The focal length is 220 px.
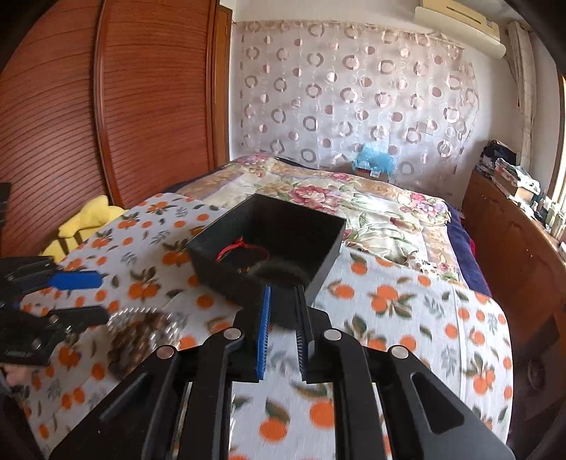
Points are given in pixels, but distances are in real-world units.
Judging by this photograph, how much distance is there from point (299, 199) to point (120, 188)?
84.7 cm

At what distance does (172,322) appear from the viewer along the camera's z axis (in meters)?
0.190

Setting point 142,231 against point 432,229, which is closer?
point 142,231

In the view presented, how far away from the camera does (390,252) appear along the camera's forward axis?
73.1 centimetres

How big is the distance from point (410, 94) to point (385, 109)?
0.972ft

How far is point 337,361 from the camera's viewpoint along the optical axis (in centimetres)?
6.6

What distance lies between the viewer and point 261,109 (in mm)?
1888

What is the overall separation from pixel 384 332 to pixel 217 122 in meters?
1.420

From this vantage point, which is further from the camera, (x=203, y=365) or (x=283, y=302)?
(x=283, y=302)

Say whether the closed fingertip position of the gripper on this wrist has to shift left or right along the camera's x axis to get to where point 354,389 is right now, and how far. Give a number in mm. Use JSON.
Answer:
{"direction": "right", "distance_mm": 21}

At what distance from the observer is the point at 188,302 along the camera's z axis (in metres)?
0.214

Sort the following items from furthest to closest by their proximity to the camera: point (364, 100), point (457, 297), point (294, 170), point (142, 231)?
point (364, 100) > point (294, 170) > point (142, 231) > point (457, 297)

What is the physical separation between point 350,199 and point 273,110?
1374 millimetres

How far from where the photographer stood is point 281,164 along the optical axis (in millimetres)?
1373

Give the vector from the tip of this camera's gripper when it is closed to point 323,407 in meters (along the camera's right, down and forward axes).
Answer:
(0.032, 0.099, 0.005)

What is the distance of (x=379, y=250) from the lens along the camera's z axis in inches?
29.11

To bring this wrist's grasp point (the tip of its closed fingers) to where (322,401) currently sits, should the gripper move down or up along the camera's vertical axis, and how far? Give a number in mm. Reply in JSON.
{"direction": "down", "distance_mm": 96}

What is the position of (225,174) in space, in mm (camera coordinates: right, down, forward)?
(-319, -366, 1174)

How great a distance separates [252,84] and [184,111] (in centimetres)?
120.4

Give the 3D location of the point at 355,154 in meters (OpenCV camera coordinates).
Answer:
(0.686, -0.782, 1.844)

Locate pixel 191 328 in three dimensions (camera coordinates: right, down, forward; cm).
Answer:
(-9.0, 8.9, 18.9)

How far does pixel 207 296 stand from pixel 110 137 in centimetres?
86.1

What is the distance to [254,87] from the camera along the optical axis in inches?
69.77

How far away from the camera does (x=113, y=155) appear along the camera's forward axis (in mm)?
650

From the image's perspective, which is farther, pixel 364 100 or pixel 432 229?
pixel 364 100

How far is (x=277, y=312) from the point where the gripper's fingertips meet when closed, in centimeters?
6.1

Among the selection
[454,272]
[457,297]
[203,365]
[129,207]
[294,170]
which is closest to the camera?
[203,365]
